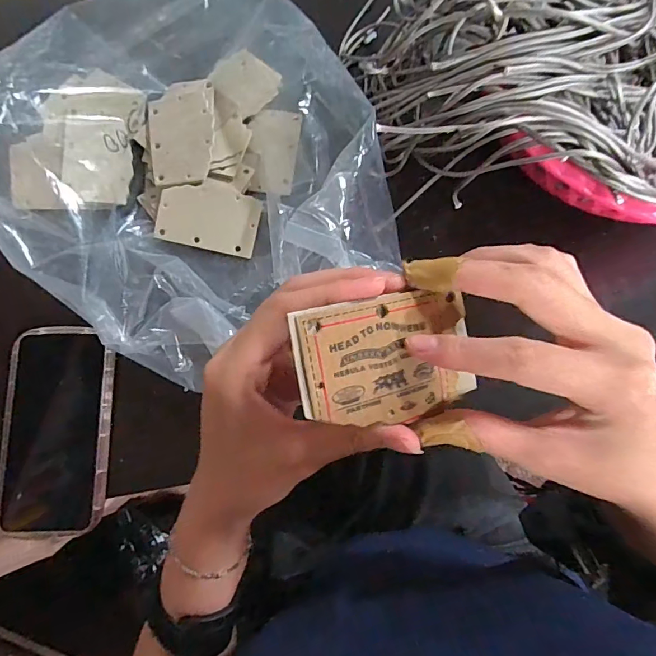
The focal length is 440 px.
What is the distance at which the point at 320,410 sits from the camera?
169 mm

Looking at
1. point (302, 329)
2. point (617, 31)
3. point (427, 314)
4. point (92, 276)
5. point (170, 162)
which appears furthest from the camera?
point (170, 162)

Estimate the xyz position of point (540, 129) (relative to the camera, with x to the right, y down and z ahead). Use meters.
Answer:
(0.144, -0.134, 0.295)

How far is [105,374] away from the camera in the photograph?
349 mm

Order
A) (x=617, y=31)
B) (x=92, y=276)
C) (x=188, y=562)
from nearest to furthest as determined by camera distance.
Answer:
(x=188, y=562) → (x=617, y=31) → (x=92, y=276)

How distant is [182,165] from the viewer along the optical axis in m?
0.38

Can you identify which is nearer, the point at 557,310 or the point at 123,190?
the point at 557,310

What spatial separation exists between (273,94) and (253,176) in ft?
0.28

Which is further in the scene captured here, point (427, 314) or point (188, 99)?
point (188, 99)

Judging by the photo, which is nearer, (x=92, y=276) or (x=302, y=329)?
(x=302, y=329)

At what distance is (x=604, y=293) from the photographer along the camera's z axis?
15.67 inches

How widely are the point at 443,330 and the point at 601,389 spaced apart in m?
0.06

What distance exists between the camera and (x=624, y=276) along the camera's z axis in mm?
387

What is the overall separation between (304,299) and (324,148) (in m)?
0.21

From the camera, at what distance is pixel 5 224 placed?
1.172 feet

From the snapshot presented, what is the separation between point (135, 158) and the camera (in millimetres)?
390

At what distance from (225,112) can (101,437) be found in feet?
0.98

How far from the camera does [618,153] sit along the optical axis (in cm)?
28.4

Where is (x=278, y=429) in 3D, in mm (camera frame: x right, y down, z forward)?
(-22, 44, 190)

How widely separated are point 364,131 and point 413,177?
8.1 centimetres

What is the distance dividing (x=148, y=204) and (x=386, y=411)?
310mm

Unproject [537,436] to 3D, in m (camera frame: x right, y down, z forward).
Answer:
(0.088, 0.046, 0.185)

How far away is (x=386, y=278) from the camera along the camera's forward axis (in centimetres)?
18.1
